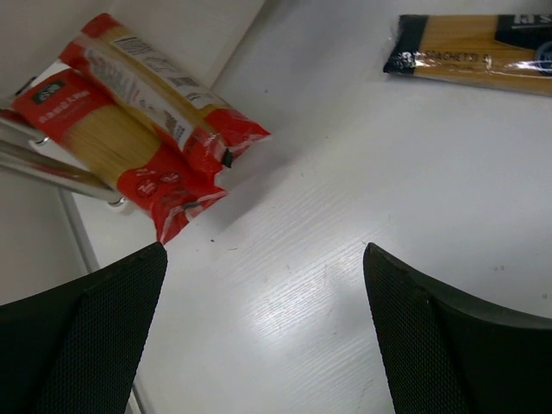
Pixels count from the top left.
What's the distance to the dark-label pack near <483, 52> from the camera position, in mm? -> 320
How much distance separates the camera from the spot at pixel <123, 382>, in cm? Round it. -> 11
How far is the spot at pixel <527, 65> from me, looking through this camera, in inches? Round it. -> 12
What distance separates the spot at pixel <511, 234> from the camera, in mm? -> 308
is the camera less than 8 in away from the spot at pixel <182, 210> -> No.
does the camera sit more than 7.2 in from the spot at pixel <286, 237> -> Yes.
